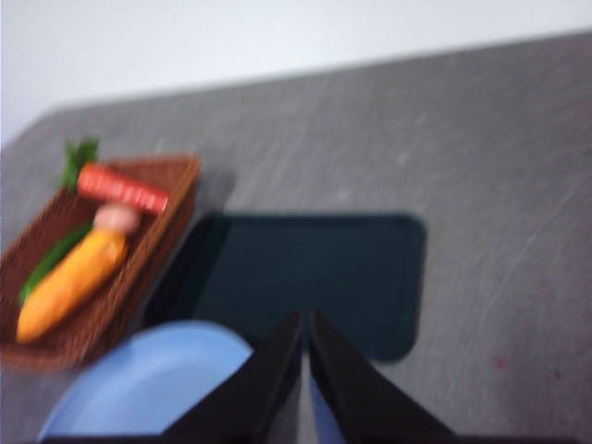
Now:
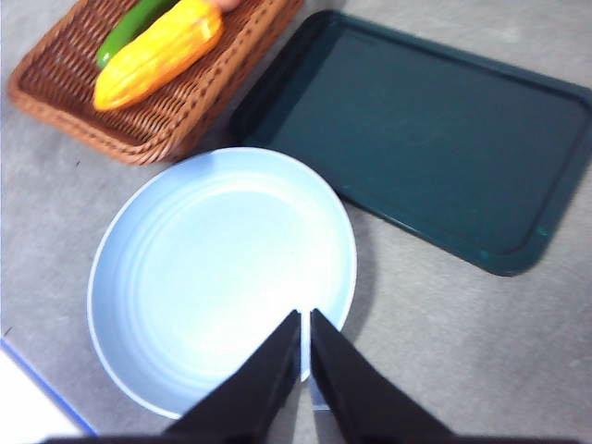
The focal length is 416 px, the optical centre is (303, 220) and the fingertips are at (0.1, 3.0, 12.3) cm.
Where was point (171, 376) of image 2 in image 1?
out of view
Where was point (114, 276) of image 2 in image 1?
out of view
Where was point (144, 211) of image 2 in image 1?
[75, 413]
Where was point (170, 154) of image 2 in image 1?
[90, 354]
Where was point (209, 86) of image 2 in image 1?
[117, 292]
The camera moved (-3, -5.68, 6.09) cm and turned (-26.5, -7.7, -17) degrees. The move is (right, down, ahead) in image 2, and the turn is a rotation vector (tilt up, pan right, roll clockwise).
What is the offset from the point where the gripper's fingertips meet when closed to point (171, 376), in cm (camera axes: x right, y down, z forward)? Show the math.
Same point in image 1: out of view, so can't triangulate
Estimated depth ≈ 28.5 cm
Right of the camera = (x - centre x) * depth / focal length = (171 - 303) * 28.5 / 416 = -9.0 cm
Down from the camera = (y - centre y) * depth / focal length = (376 - 220) * 28.5 / 416 = 10.7 cm
From the fingertips = (right, down, depth) - fingertips = (-9.0, 10.7, 28.5) - (0.1, 3.0, 12.3) = (-9.1, 7.7, 16.2) cm
Would the fingertips close on that exact spot? no
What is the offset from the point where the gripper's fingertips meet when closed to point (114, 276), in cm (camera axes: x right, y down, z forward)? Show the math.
Same point in image 1: out of view, so can't triangulate
Estimated depth ≈ 31.7 cm
Right of the camera = (x - centre x) * depth / focal length = (114 - 303) * 31.7 / 416 = -14.4 cm
Down from the camera = (y - centre y) * depth / focal length = (276 - 220) * 31.7 / 416 = 4.3 cm
From the fingertips = (right, down, depth) - fingertips = (-14.4, 4.3, 31.7) - (0.1, 3.0, 12.3) = (-14.5, 1.3, 19.4) cm
Would the fingertips close on that exact spot? no
